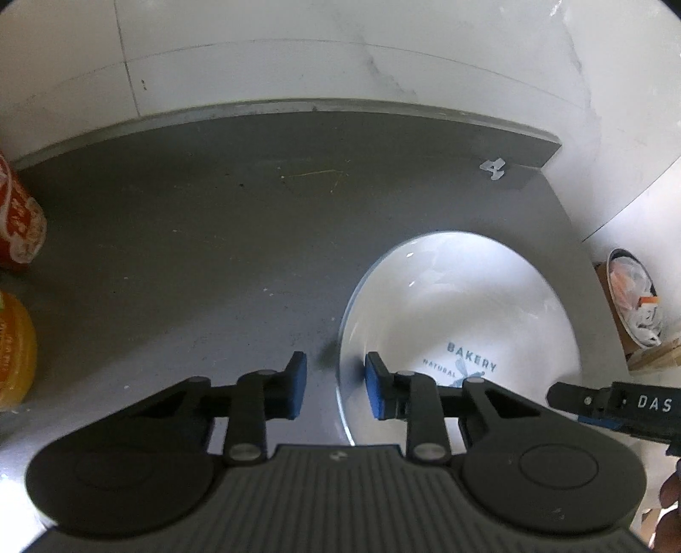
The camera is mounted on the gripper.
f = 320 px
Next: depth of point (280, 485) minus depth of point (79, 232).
-13.3 cm

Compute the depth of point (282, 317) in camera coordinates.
18.9 cm

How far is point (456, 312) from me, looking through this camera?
20.0 cm

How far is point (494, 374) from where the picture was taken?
19.0 cm

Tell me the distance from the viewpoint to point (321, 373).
17.9 cm

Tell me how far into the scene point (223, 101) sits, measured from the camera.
18.9 cm

